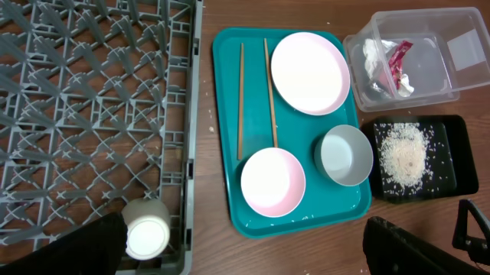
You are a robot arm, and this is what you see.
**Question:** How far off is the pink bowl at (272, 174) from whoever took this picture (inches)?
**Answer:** Roughly 18.2 inches.

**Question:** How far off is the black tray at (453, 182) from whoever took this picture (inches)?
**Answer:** Roughly 23.5 inches.

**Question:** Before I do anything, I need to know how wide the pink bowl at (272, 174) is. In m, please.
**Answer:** 0.117 meters or so.

